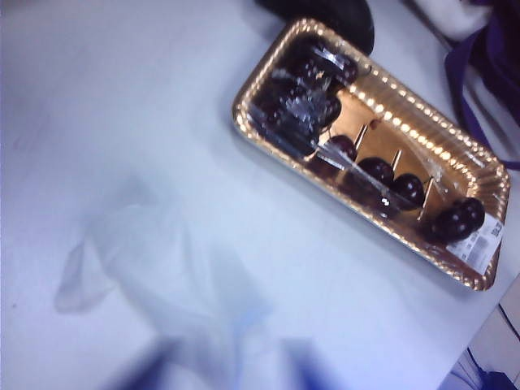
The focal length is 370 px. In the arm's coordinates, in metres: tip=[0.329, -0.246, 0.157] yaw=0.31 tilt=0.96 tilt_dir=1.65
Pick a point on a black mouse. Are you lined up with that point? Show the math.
Black mouse: pixel (349, 16)
Spot straight below the gripper: (177, 352)
Offset right in the image ≈ 0.105 m
Offset up in the image ≈ 0.257 m
Image right, in the arm's axes = (cos(yaw), sin(yaw)) = (cos(0.31), sin(0.31)) = (0.952, 0.305)
Image up, in the arm's axes = (-sin(yaw), cos(yaw)) = (-0.305, 0.952)
Move = offset right × image right + offset up × image up = 0.105 × (0.952, 0.305) + 0.257 × (-0.305, 0.952) = (0.022, 0.277) m
Goal = tip + move = (0.329, -0.246) + (0.022, 0.277) = (0.351, 0.031) m
Length of the move = √(0.022² + 0.277²) = 0.278 m
Lined up (within 0.02 m)? 0.278 ≥ 0.02, so no
